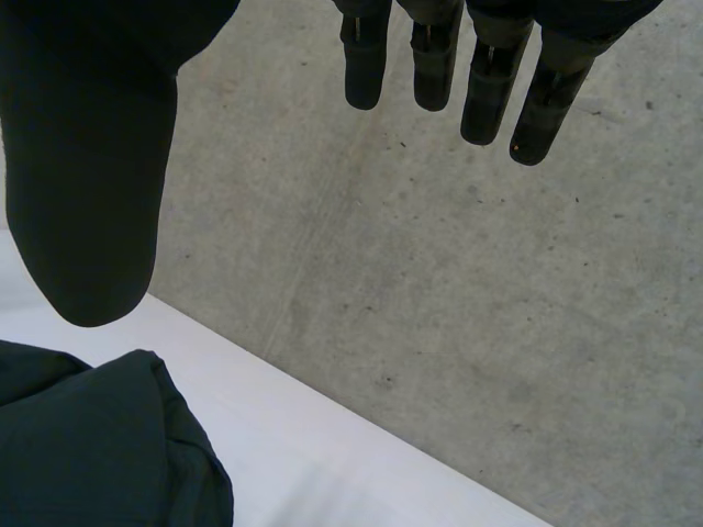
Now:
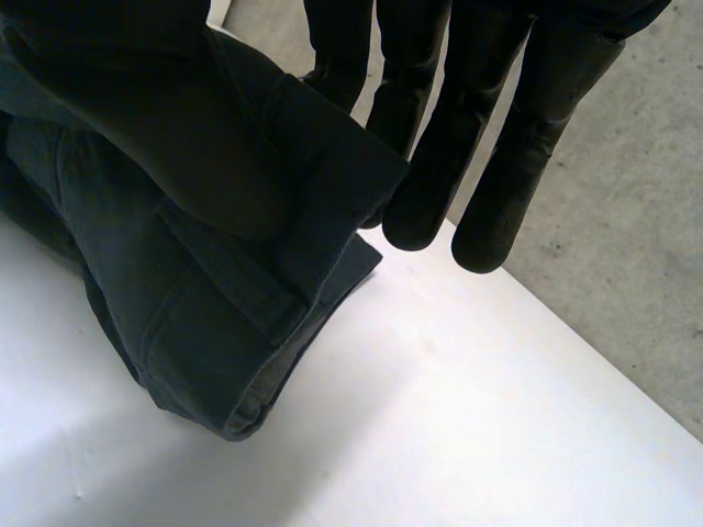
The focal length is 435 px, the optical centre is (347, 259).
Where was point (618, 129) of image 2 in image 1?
[403, 272]
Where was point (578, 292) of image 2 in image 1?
[417, 416]
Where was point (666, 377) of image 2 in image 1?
[507, 473]
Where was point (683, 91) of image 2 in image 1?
[438, 238]
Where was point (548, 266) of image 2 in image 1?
[386, 398]
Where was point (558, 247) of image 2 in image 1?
[389, 380]
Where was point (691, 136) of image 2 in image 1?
[454, 271]
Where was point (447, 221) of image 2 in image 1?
[288, 378]
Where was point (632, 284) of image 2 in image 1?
[455, 399]
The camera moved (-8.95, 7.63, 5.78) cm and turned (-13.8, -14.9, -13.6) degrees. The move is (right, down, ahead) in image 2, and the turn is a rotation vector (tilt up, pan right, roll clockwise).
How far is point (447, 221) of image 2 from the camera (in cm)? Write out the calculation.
In image 1: (288, 378)
Lens distortion: small
Without the rotation = (288, 378) rotated by (13.8, 14.9, 13.6) degrees = (388, 267)
Disparity in x = 388 − 447 = -59 px
Pixels from centre = 388 − 347 = 41 px
Depth = (focal length × move right − pixels from centre × move ahead) / disparity = (435 × (-8.95) − 41 × 5.78) / (-59) = (-3893.25 − 236.98) / (-59) = -4130.23 / (-59) = 70.0 cm
